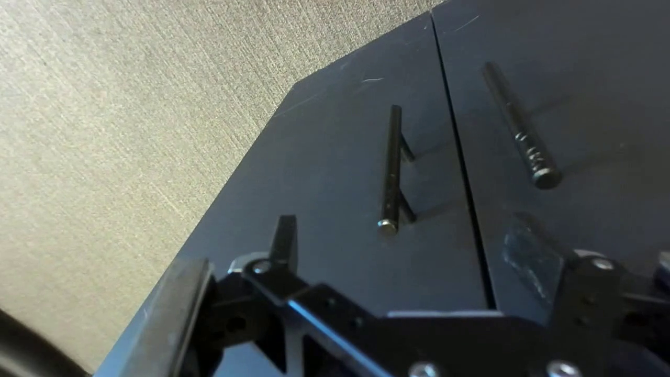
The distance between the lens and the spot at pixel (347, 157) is 39 centimetres.
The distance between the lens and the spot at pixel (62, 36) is 100 centimetres.
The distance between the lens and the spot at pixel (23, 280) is 161 centimetres.
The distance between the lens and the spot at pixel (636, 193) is 18 centimetres.
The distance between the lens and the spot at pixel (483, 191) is 23 centimetres.
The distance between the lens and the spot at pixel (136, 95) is 106 centimetres.
